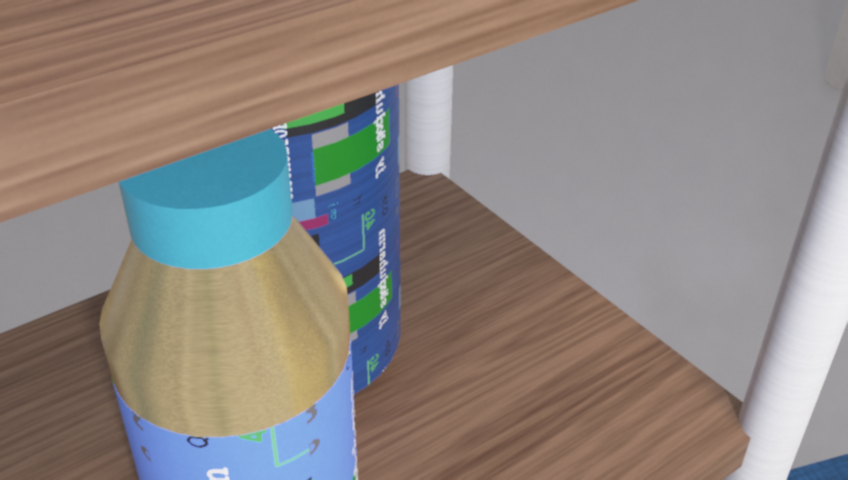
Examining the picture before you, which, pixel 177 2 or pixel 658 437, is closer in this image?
pixel 177 2

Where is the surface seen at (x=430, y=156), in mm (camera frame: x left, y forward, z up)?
(-2, 365, 32)

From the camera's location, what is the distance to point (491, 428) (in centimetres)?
27.2

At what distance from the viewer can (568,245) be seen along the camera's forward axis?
1991mm

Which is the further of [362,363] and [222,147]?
[362,363]

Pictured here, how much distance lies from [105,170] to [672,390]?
21.8 cm

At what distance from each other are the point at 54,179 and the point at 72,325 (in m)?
0.220

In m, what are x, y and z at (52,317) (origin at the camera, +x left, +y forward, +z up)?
(0.118, 0.305, -0.025)

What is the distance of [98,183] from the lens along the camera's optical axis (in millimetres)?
102

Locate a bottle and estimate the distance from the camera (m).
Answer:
(229, 325), 0.172 m

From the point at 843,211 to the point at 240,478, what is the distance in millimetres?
144

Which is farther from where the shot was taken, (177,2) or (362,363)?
(362,363)

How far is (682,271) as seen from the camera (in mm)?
1930

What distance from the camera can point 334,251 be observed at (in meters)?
0.238

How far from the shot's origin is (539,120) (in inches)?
93.71

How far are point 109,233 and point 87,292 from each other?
18.6 centimetres

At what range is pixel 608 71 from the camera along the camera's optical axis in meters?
2.582

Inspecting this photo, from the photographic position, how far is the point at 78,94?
9.5 cm
